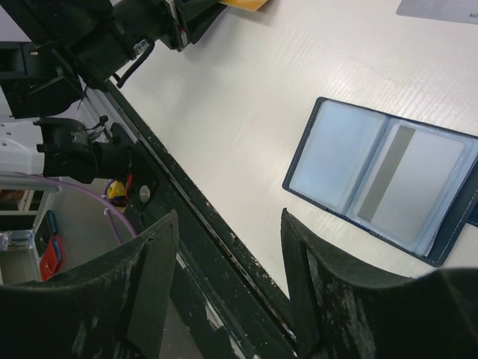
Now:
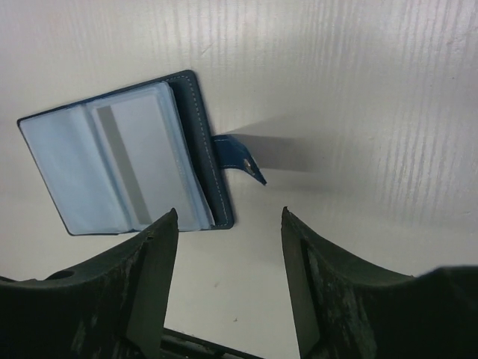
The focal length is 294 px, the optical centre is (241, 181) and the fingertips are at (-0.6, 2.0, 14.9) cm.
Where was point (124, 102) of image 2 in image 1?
[431, 134]
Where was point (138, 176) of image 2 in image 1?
[391, 187]
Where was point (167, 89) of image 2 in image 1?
out of view
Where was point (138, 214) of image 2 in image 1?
[361, 210]
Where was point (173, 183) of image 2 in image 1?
[418, 208]
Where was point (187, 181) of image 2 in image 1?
[434, 215]
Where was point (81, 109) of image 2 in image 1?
[384, 119]
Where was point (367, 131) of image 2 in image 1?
out of view
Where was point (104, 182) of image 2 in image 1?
[356, 173]
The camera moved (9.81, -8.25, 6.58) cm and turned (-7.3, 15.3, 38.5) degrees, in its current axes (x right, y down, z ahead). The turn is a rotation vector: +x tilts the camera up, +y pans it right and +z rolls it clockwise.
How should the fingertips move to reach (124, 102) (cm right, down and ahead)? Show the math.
In image 1: (431, 134)
Lens distortion: small
Without the rotation = (431, 134) rotated by (7.3, -15.3, -38.5) degrees = (270, 25)
Parallax in x = 270 − 124 = 146 px
Pixels from centre = 270 − 241 = 29 px
Depth = (focal length × move right − pixels from centre × move ahead) / parallax = (294 × 9.81 − 29 × 6.58) / 146 = (2884.14 − 190.82) / 146 = 2693.32 / 146 = 18.4 cm
Right of the camera = (x − centre x) × depth / focal length = (124 − 241) × 18.4 / 294 = -7.3 cm
Down from the camera = (y − centre y) × depth / focal length = (102 − 181) × 18.4 / 294 = -4.9 cm
From the fingertips = (right, down, depth) − fingertips = (-7.3, -4.9, 18.4) − (-0.6, 2.0, 14.9) = (-6.7, -6.9, 3.5) cm
Between the fingers? no
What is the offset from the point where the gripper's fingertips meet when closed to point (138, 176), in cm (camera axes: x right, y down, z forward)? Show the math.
In image 1: (391, 187)
Lens distortion: small
Without the rotation = (391, 187) rotated by (7.3, -15.3, -38.5) degrees = (271, 88)
Parallax in x = 271 − 138 = 133 px
Pixels from centre = 271 − 241 = 30 px
Depth = (focal length × move right − pixels from centre × move ahead) / parallax = (294 × 9.81 − 30 × 6.58) / 133 = (2884.14 − 197.4) / 133 = 2686.74 / 133 = 20.2 cm
Right of the camera = (x − centre x) × depth / focal length = (138 − 241) × 20.2 / 294 = -7.1 cm
Down from the camera = (y − centre y) × depth / focal length = (176 − 181) × 20.2 / 294 = -0.3 cm
From the fingertips = (right, down, depth) − fingertips = (-7.1, -0.3, 20.2) − (-0.6, 2.0, 14.9) = (-6.5, -2.3, 5.3) cm
Between the fingers? no
